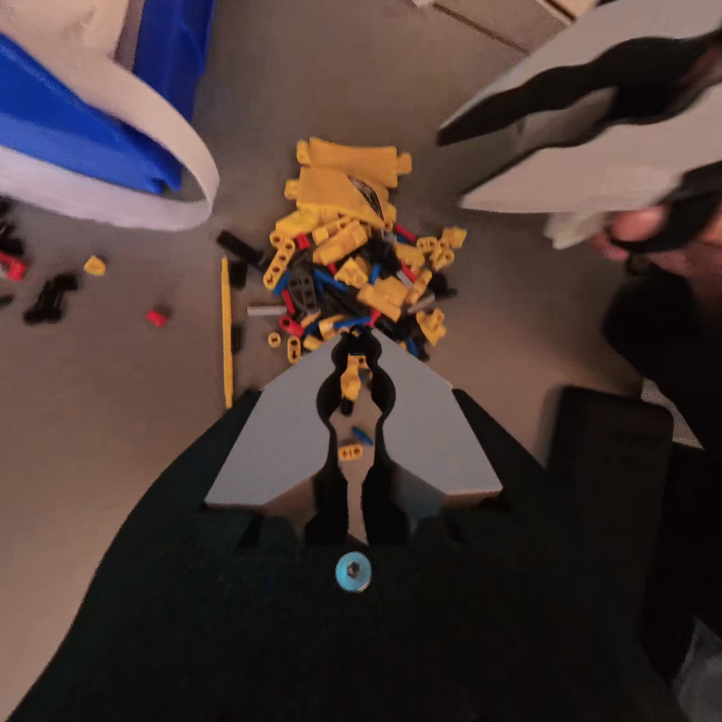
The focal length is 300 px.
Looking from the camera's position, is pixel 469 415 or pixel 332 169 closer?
pixel 469 415

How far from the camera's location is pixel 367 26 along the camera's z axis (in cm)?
19.9

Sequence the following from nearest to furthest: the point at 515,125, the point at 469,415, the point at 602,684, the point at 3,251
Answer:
the point at 602,684 < the point at 469,415 < the point at 3,251 < the point at 515,125

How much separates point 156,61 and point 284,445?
0.560ft

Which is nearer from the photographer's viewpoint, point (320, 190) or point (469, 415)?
point (469, 415)

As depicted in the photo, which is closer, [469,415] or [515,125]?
[469,415]

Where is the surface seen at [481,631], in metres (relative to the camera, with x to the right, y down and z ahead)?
(0.017, 0.039, 0.043)

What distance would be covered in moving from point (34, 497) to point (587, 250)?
0.400 meters

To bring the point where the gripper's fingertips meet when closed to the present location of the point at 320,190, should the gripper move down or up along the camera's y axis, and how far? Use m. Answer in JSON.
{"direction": "up", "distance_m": 0.088}

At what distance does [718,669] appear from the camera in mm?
270

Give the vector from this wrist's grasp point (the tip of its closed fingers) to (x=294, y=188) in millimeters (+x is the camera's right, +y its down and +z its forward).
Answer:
(-40, -90, 30)

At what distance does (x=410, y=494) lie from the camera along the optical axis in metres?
0.069

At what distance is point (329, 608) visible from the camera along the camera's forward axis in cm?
4.6

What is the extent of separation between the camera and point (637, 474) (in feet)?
0.760

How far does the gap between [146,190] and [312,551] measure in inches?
8.11

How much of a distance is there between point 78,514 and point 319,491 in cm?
18.7

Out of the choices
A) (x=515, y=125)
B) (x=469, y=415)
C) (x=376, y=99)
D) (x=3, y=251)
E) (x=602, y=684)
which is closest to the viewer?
(x=602, y=684)

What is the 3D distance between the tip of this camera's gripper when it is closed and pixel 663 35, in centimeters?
14.8

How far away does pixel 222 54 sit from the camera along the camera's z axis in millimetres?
180

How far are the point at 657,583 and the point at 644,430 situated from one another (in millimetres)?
181

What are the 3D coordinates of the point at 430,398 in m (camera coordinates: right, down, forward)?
(0.021, 0.011, 0.092)

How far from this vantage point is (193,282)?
0.591ft

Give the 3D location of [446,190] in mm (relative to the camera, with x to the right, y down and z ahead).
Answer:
(61, -120, 214)

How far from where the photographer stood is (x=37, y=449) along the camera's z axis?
165mm

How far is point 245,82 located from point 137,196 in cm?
9.6

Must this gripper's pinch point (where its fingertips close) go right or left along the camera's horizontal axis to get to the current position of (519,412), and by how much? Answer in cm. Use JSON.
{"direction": "right", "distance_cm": 12.1}

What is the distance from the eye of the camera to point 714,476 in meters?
0.273
